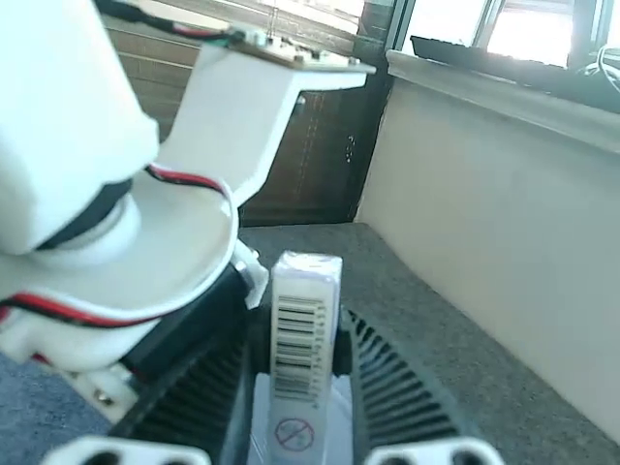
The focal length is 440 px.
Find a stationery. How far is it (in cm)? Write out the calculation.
Position in the image: (304, 334)
Endpoints: (270, 357), (331, 361)
Size in the image = √((331 - 270)² + (361 - 357)²) = 61 px
Real size ≈ 1.6 cm
Depth = focal length · real size / size in the image = 440 · 1.6 / 61 = 11.5 cm
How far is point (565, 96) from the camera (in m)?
0.403
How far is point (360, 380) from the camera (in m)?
0.095
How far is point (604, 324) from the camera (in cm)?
41.5
